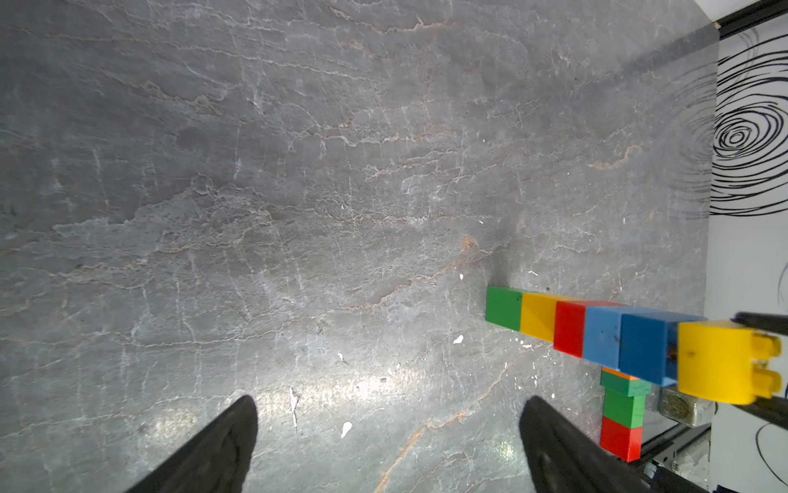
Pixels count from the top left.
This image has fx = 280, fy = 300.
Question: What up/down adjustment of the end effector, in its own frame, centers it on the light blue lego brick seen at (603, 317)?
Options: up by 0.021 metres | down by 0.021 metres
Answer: down by 0.021 metres

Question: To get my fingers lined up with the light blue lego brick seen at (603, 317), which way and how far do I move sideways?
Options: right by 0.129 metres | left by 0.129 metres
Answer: right by 0.129 metres

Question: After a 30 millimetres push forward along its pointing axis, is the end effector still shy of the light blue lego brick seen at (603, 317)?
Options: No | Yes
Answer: Yes

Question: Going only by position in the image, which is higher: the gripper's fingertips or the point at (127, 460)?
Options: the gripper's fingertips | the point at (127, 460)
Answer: the gripper's fingertips

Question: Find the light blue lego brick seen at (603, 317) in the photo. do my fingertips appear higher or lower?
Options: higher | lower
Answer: lower

